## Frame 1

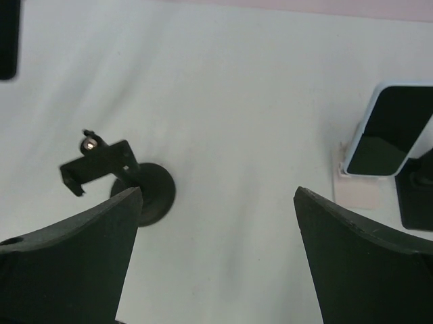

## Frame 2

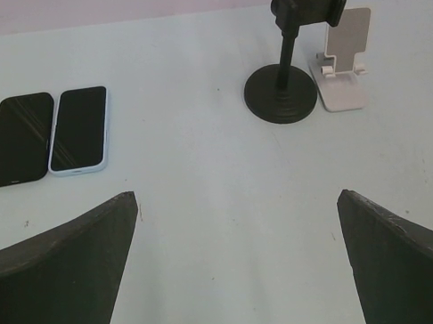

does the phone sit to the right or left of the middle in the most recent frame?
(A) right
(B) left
B
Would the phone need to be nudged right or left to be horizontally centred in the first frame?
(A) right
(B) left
B
